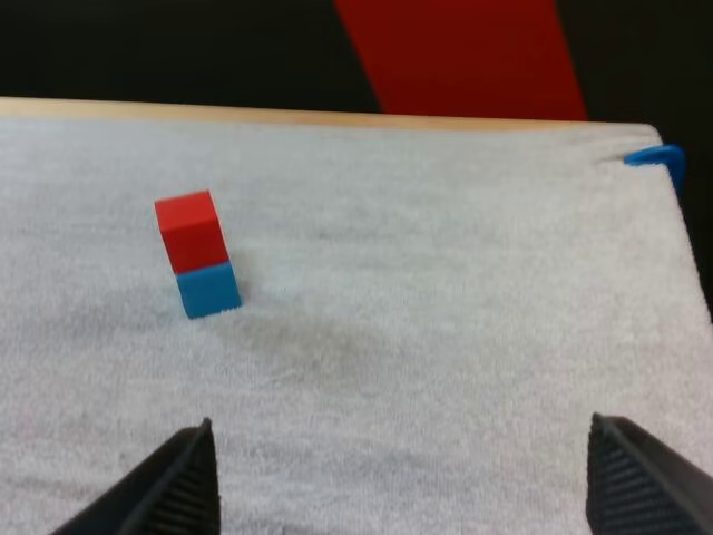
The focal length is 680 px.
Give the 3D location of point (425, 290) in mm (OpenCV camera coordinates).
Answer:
(46, 9, 514)

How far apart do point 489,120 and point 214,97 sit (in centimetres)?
53.0

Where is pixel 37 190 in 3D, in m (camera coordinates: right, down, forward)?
(-0.311, -0.084, 0.650)

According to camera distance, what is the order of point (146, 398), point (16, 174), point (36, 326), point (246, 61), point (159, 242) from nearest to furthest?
point (146, 398) → point (36, 326) → point (159, 242) → point (16, 174) → point (246, 61)

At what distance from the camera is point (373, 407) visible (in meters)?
0.430

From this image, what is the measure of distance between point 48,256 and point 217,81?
57.2 centimetres

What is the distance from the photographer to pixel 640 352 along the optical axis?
17.93 inches

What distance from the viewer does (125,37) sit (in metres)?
1.038

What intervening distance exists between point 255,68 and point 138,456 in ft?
2.512

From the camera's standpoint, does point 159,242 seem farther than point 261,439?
Yes

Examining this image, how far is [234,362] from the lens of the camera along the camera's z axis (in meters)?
0.465

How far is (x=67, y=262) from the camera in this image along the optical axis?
56.1 centimetres

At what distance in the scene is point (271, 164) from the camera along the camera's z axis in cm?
67.0

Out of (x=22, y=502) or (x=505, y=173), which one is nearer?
(x=22, y=502)

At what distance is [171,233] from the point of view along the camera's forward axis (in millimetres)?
457

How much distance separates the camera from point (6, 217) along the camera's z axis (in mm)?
616

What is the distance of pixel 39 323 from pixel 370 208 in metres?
0.280

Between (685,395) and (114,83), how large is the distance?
0.974 metres

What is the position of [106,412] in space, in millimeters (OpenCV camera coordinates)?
(-165, 86, 437)

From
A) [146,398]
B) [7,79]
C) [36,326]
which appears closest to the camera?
[146,398]

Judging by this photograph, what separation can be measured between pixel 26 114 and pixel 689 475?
0.841 meters

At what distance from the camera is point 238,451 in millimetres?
409

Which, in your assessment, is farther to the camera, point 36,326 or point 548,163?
point 548,163
